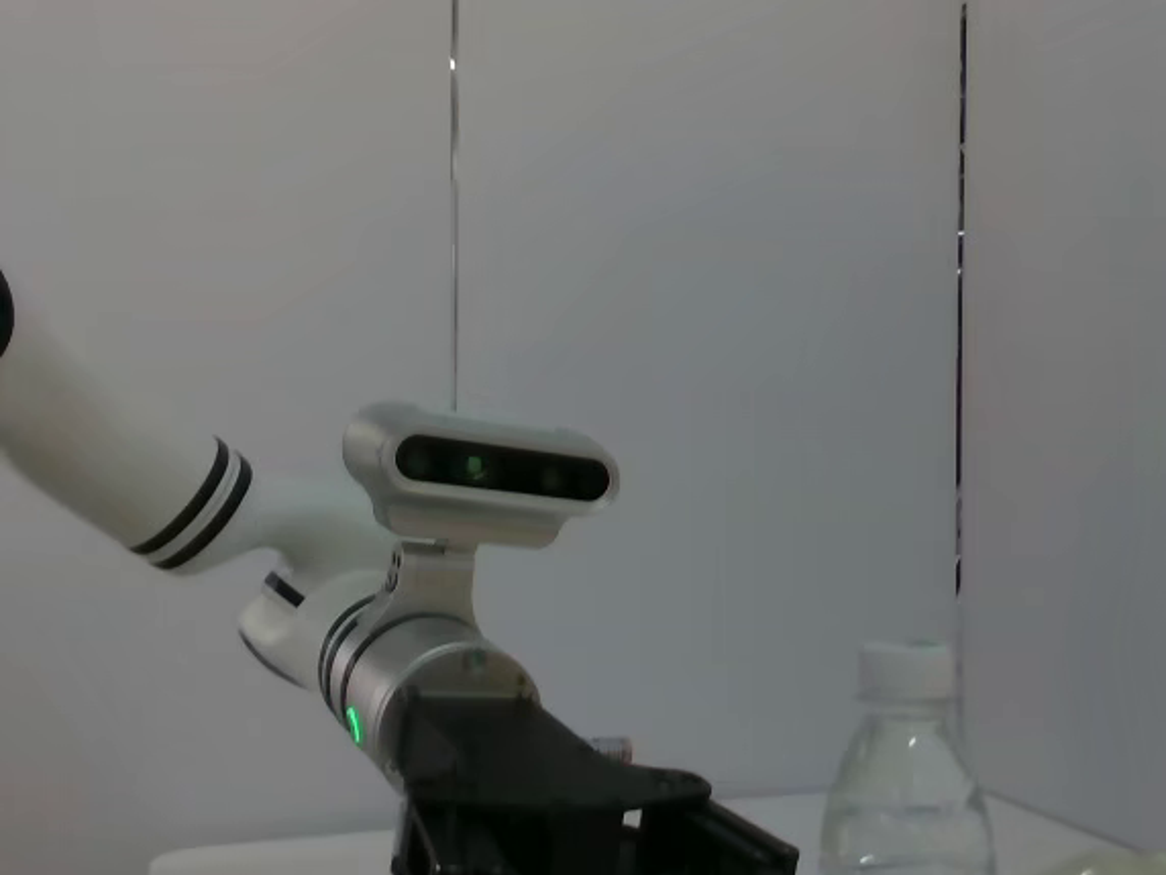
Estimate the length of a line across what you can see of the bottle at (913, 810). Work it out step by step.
Real span: about 5.2 cm
Opposite edges: (826, 810), (985, 810)
Span in pixels = 985 - 826 = 159 px
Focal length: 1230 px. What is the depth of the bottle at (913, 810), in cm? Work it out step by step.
Depth = focal length * real span / span in pixels = 1230 * 5.2 / 159 = 40.2 cm
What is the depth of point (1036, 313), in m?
0.882
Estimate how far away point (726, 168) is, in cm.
90.6
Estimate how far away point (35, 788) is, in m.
0.761
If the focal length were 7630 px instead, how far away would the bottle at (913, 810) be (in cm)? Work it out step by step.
Depth = focal length * real span / span in pixels = 7630 * 5.2 / 159 = 249.5 cm
